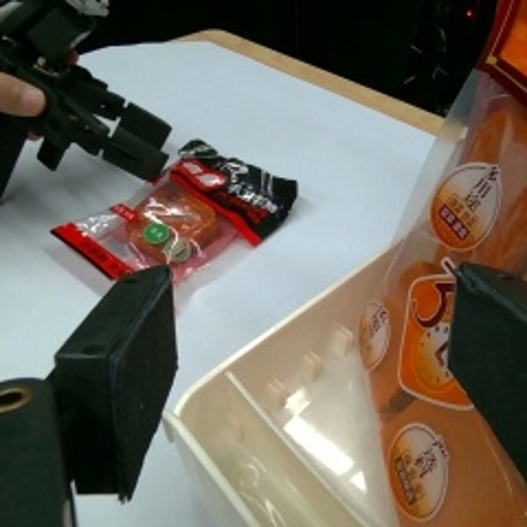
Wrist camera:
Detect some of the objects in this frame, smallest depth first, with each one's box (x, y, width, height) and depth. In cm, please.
white plastic bin: [165, 250, 230, 275]; 23.5 cm
red black snack package: [169, 138, 130, 108]; 35.0 cm

